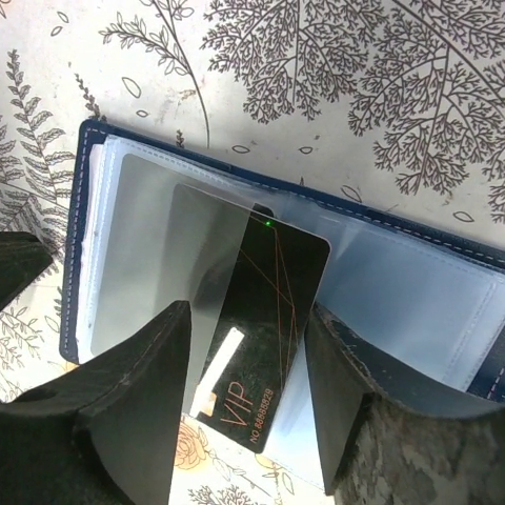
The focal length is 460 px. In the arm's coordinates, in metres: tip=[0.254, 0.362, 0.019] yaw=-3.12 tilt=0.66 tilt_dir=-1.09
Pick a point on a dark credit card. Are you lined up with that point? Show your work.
Dark credit card: at (283, 255)
Where the gripper would land if lowered vertically: (246, 313)
Offset right in the image ~ 0.011 m
Offset up in the image ~ 0.021 m
Image right, in the arm's axes = (cos(yaw), sin(yaw)) = (cos(-3.12), sin(-3.12)) = (-1.000, -0.022)
Image up, in the arm's axes = (-sin(yaw), cos(yaw)) = (0.022, -1.000)
Move = offset right * image right + offset up * image up = 0.011 * (-1.000, -0.022) + 0.021 * (0.022, -1.000) = (-0.011, -0.021) m
New position = tip + move = (0.254, 0.362) + (-0.011, -0.021) = (0.243, 0.341) m
Length of the move = sqrt((-0.011)**2 + (-0.021)**2) = 0.024 m
Lined up (within 0.02 m)? 0.024 >= 0.02, so no
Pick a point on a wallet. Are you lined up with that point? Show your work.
Wallet: at (444, 299)
Where the gripper would land if lowered vertically: (246, 313)
Offset right in the image ~ 0.059 m
Offset up in the image ~ 0.009 m
Image right, in the arm's axes = (cos(yaw), sin(yaw)) = (cos(-3.12), sin(-3.12)) = (-1.000, -0.022)
Image up, in the arm's axes = (-sin(yaw), cos(yaw)) = (0.022, -1.000)
Move = offset right * image right + offset up * image up = 0.059 * (-1.000, -0.022) + 0.009 * (0.022, -1.000) = (-0.059, -0.010) m
New position = tip + move = (0.254, 0.362) + (-0.059, -0.010) = (0.195, 0.352) m
Length of the move = sqrt((-0.059)**2 + (-0.010)**2) = 0.060 m
Lined up (within 0.02 m)? 0.060 >= 0.02, so no
